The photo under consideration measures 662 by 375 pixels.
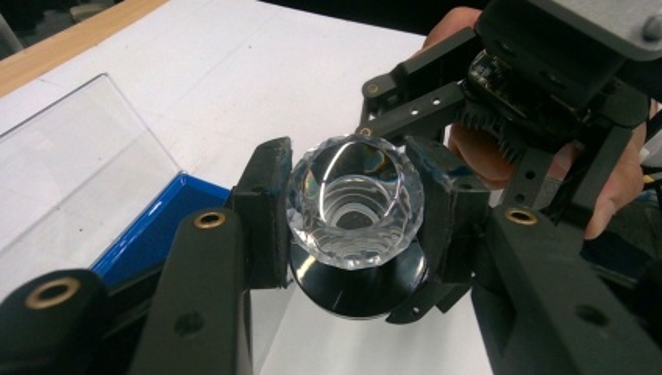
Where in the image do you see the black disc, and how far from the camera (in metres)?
[359,296], 0.107 metres

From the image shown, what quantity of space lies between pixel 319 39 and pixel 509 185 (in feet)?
1.236

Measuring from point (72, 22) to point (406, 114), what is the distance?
2.384 metres

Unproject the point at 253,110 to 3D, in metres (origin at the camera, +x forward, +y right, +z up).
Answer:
(0.340, -0.078, 0.078)

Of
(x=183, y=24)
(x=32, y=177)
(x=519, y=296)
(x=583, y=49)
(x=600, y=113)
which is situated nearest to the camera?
(x=519, y=296)

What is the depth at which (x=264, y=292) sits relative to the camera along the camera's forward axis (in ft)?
0.721

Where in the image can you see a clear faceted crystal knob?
(355, 205)

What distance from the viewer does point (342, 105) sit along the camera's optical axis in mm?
355

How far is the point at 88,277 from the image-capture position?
0.061 metres

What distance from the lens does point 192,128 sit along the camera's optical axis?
31.6 cm

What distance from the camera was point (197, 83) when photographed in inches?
14.31

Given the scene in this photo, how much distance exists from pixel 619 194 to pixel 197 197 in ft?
0.789

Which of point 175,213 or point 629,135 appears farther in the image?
point 175,213

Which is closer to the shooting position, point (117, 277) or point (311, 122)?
point (117, 277)

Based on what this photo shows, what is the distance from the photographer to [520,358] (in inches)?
2.38

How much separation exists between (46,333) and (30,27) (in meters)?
2.324

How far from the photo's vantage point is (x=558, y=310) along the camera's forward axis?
5.3cm

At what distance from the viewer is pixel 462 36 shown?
0.498ft

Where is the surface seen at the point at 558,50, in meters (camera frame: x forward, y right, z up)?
(0.110, 0.074, 0.045)
